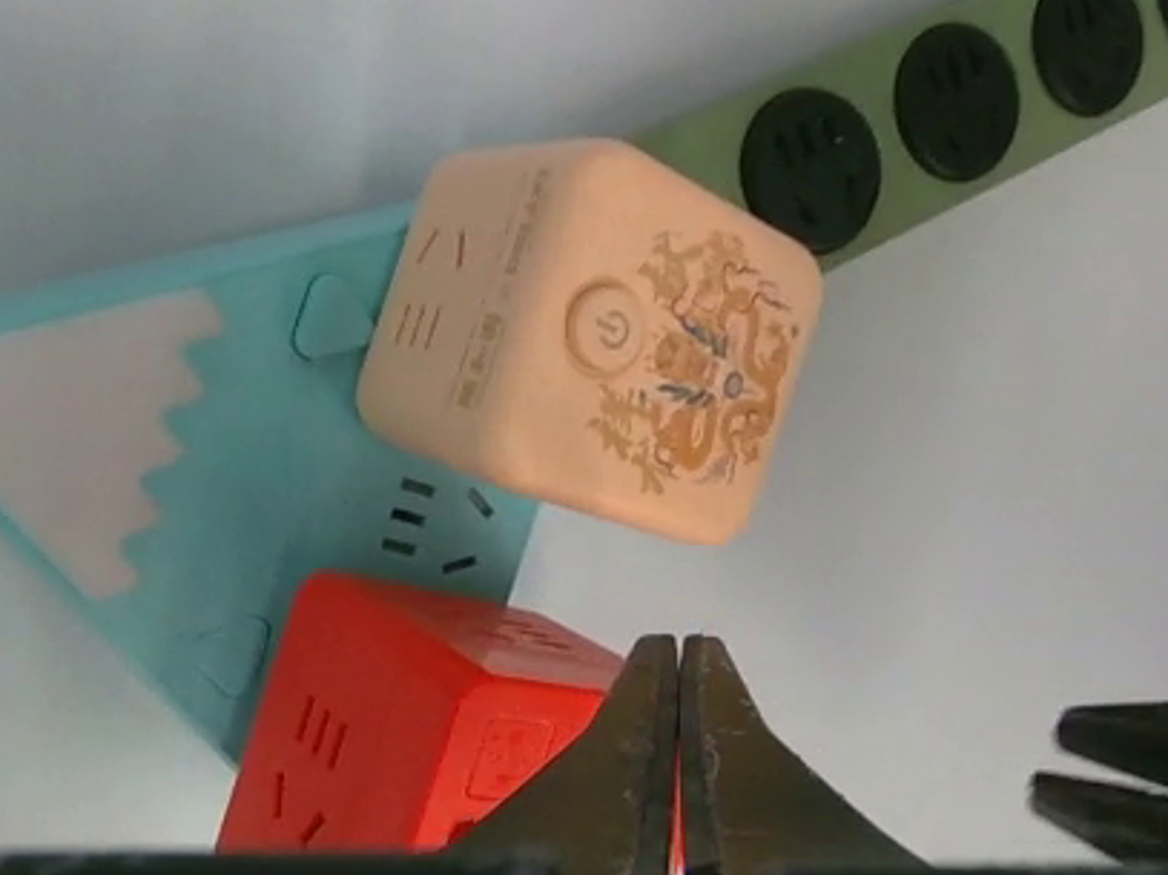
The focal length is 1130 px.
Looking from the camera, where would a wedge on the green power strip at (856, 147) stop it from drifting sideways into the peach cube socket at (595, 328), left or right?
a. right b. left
b. left
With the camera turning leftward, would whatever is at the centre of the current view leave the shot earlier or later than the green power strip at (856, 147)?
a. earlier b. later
b. later
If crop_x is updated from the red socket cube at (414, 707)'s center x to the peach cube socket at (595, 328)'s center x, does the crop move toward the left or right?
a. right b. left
a. right
